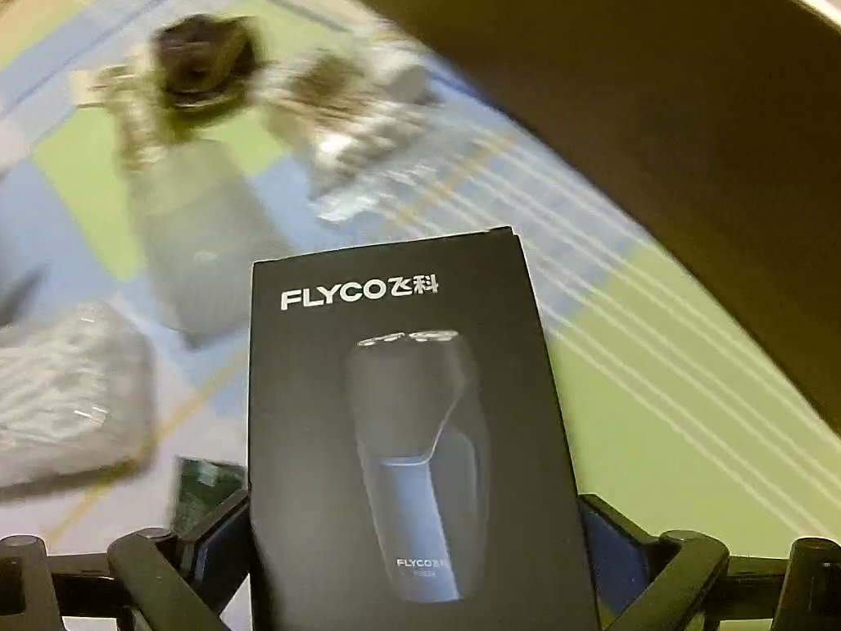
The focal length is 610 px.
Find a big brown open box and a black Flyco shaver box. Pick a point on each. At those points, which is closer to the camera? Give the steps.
Big brown open box: pixel (664, 61), depth ~ 14.6 cm
Black Flyco shaver box: pixel (401, 382), depth ~ 12.5 cm
Depths: 12.5 < 14.6
Closer to the camera: black Flyco shaver box
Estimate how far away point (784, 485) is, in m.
0.167
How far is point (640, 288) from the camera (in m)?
0.204
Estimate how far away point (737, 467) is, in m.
0.173
